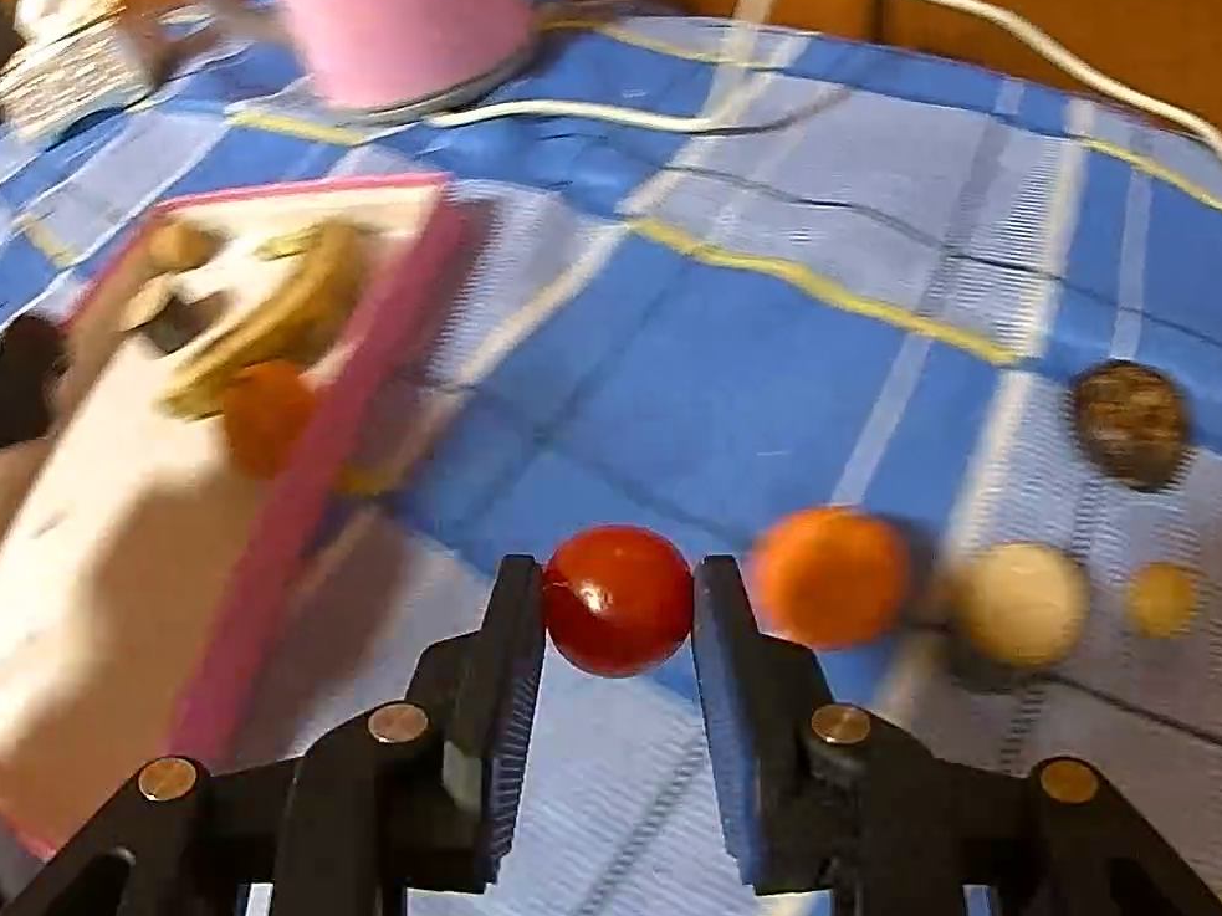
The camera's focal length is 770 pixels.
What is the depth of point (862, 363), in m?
0.258
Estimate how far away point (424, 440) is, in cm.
25.3
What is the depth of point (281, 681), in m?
0.202
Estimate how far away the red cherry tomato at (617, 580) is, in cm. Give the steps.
Physical size ≈ 2.5 cm
Edge pixels: (617, 526), (617, 676)
Size in the image = 676 − 526 = 150 px
Distance = focal length × physical size ÷ size in the image = 770 × 2.5 ÷ 150 = 12.8 cm
